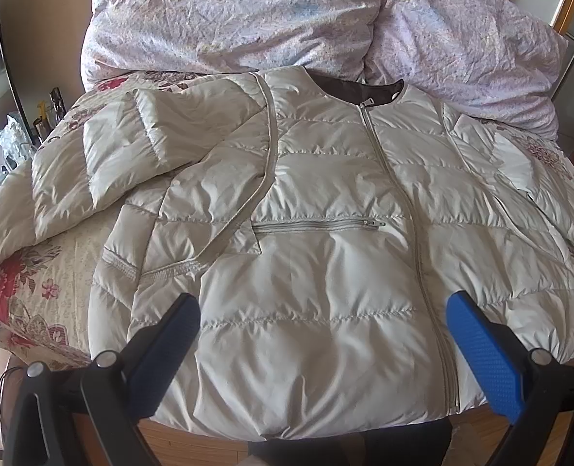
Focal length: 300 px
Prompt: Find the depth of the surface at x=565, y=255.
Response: 29.0cm

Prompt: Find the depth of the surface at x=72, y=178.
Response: 30.5cm

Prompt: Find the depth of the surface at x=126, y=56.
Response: 46.4cm

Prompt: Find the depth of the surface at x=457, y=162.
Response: 38.0cm

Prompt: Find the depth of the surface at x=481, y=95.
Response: 50.4cm

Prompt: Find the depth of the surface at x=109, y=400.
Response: 5.5cm

